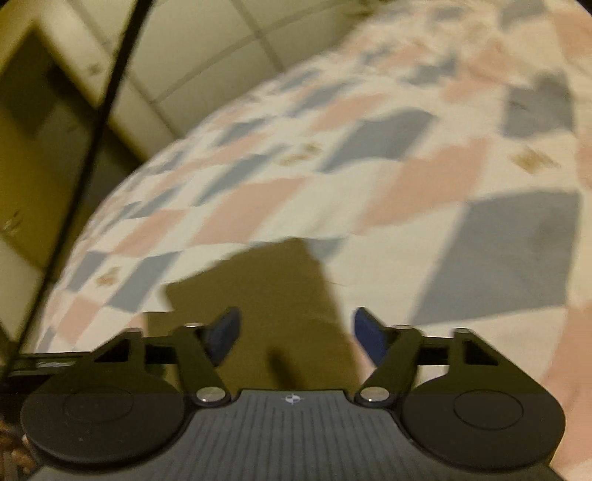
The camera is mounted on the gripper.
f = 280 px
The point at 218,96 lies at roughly 164 cm from the camera.
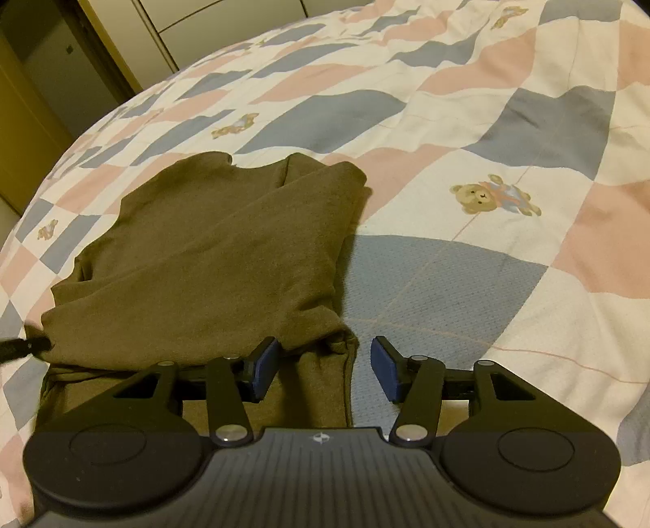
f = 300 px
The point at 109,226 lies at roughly 36 cm from the camera.
